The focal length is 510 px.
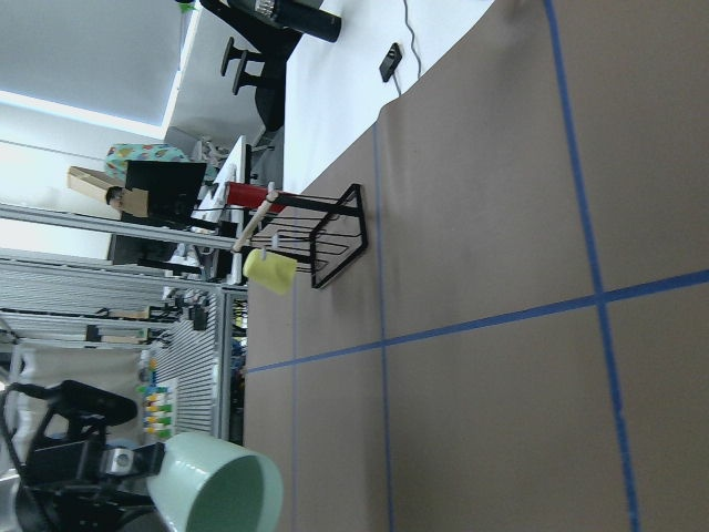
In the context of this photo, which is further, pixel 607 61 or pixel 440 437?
pixel 440 437

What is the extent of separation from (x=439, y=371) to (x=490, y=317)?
12.0 cm

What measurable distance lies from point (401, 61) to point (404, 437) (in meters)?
0.760

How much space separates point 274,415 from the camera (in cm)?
124.3

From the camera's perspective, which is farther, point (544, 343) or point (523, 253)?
point (523, 253)

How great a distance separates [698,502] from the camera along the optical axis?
38.2cm

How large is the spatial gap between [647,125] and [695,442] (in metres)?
0.267

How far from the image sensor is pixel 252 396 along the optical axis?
4.640 ft

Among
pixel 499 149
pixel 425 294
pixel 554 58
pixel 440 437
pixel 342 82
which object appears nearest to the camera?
pixel 554 58

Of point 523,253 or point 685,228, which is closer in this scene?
point 685,228

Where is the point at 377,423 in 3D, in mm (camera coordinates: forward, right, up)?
(810, 35, -253)

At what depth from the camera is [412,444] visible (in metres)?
0.718

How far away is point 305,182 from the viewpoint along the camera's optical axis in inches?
59.82

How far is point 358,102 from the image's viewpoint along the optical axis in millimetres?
1247

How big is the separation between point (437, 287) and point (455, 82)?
28.9cm

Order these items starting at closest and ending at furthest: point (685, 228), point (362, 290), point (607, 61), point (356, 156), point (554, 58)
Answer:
point (685, 228) → point (607, 61) → point (554, 58) → point (362, 290) → point (356, 156)

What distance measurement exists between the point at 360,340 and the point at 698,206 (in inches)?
22.73

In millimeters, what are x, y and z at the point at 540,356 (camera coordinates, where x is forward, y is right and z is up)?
(533, 193, -96)

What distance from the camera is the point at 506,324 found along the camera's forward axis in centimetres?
57.9

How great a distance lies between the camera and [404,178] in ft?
2.658

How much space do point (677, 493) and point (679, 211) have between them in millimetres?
225

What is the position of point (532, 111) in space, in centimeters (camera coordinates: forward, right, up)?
(58.1, 20.2, 17.4)

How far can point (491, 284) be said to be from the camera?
1.999 feet
